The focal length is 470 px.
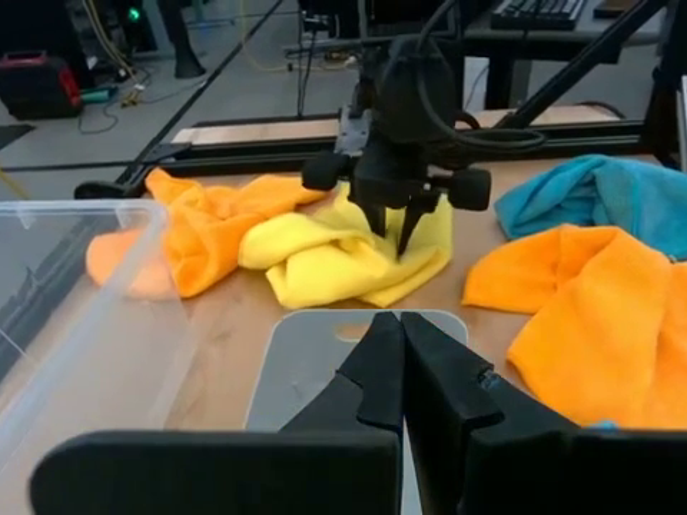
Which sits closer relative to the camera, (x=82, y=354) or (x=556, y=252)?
(x=82, y=354)

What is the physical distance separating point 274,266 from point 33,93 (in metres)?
3.835

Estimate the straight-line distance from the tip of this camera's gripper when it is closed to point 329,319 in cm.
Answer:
24.5

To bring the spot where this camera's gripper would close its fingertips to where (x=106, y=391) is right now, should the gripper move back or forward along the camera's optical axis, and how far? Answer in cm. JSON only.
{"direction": "forward", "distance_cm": 19.6}

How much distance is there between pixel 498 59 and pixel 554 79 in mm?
423

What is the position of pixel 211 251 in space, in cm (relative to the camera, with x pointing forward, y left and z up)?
(49.6, 14.0, 0.7)

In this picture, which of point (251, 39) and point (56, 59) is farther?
point (251, 39)

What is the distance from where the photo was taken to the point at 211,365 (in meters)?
0.426

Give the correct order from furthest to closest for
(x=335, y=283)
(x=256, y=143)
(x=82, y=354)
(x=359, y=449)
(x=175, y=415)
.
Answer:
(x=256, y=143) > (x=335, y=283) > (x=175, y=415) > (x=82, y=354) > (x=359, y=449)

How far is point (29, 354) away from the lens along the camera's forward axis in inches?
17.57

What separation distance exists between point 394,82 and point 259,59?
4.107 meters

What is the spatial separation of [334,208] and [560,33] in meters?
0.637

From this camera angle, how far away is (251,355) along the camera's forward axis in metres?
0.429

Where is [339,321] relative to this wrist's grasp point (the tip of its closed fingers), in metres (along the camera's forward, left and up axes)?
(0.242, 0.016, -0.028)

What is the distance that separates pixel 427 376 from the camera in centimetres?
7.6

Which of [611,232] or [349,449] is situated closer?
[349,449]

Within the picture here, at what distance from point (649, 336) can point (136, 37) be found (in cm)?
502.7

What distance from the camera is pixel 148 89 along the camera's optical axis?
379.5cm

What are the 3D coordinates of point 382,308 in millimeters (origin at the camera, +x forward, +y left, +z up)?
(462, -39, -51)

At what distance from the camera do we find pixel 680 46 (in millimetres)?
546

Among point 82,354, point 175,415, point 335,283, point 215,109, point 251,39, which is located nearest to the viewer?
point 82,354

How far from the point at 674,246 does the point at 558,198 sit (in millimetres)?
120

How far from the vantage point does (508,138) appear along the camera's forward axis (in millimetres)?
645

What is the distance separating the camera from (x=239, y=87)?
3.605 metres

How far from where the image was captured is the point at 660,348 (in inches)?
14.07

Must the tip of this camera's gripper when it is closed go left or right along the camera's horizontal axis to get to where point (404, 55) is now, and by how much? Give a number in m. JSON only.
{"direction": "right", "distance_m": 0.032}

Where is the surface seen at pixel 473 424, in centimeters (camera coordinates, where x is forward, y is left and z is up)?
(6.0, -1.7, -2.2)
